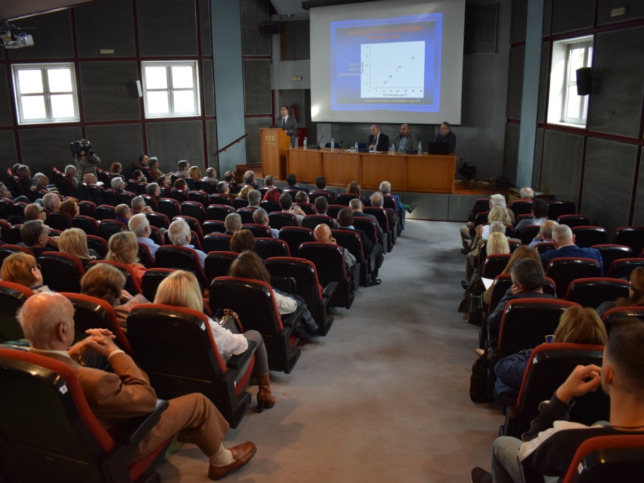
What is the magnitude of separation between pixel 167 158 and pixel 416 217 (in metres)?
6.89

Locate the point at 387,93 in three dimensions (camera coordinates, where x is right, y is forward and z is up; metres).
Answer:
(1.44, 11.77, 3.29)

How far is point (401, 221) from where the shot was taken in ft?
27.2

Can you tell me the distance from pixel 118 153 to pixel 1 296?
10733 millimetres

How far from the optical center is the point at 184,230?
4778mm

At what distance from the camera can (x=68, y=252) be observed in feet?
14.0

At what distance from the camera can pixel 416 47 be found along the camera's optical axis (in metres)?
11.3

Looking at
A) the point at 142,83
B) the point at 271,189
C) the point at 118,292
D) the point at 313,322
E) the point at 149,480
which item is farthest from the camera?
the point at 142,83

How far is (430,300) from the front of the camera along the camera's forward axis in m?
5.64

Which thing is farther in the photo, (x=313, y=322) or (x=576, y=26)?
(x=576, y=26)

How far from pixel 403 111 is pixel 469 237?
5.69 metres

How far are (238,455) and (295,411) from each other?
25.8 inches

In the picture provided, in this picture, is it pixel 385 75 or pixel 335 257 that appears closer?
pixel 335 257

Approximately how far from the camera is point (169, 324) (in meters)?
2.64

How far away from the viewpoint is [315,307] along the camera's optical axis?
4313mm

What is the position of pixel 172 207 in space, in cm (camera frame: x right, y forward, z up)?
(-208, 725, 47)

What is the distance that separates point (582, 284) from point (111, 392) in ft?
9.62

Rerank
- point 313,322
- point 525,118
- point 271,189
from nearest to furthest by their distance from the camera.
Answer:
point 313,322
point 271,189
point 525,118

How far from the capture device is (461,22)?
10.9 metres

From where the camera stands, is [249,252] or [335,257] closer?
[249,252]

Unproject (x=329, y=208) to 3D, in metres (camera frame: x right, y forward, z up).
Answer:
(0.10, 7.07, 0.45)

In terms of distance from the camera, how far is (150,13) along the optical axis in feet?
41.7

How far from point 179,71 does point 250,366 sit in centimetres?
1193
